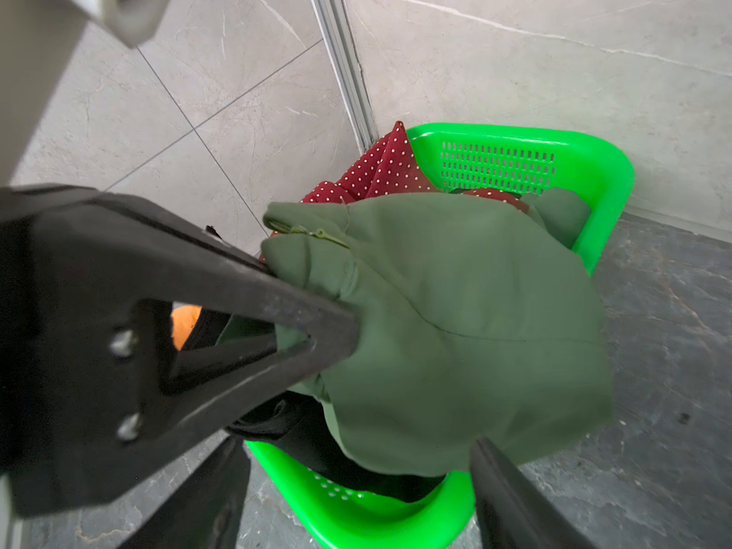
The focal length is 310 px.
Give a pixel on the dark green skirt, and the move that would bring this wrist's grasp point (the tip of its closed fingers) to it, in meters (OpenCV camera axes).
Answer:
(460, 332), offset (0.042, -0.027, 0.040)

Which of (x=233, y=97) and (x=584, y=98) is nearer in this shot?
(x=584, y=98)

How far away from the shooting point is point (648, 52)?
0.902ft

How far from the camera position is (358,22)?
0.50 m

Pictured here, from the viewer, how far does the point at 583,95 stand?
33.2 cm

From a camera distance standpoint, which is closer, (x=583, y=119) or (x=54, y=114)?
(x=583, y=119)

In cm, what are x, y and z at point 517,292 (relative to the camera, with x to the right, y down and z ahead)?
(7.4, 0.8, 15.3)

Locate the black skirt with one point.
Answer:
[298, 435]

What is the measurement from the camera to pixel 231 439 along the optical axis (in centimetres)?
9.1

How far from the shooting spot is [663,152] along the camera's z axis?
12.27 inches

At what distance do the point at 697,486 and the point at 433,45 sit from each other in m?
0.49

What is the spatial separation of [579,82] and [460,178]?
5.71 inches

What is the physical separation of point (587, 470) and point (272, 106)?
23.56 inches

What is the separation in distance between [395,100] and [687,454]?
553mm

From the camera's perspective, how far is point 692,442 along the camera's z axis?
0.723 feet

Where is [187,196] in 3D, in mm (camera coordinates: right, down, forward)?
(-292, -118, 496)

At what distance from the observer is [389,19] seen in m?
0.45

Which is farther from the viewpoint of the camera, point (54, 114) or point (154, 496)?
point (54, 114)

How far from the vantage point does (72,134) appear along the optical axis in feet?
1.26
